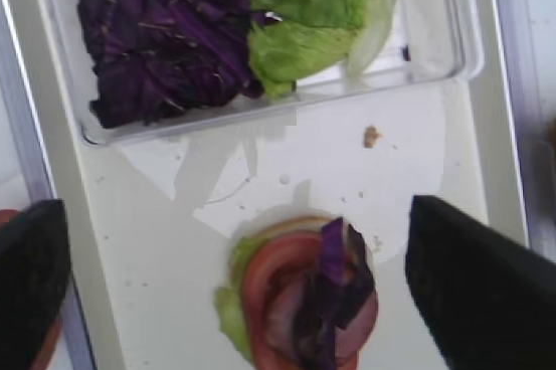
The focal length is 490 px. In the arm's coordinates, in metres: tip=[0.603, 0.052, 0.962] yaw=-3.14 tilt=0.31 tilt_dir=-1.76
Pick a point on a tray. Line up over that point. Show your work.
Tray: pixel (436, 16)
Where the gripper would land: (217, 146)
Offset right in the image ≈ 0.111 m
Offset up in the image ≈ 0.070 m
Image right, in the arm's axes = (cos(yaw), sin(yaw)) = (cos(-3.14), sin(-3.14)) = (-1.000, -0.002)
Image up, in the arm's axes = (-sin(yaw), cos(yaw)) = (0.002, -1.000)
Move = offset right × image right + offset up × image up = 0.111 × (-1.000, -0.002) + 0.070 × (0.002, -1.000) = (-0.111, -0.070) m
Target = tip + move = (0.603, 0.052) + (-0.111, -0.070) = (0.492, -0.018) m
Length of the move = √((-0.111)² + (-0.070)²) = 0.131 m
Already lined up (within 0.02 m)? 0.131 ≥ 0.02, so no
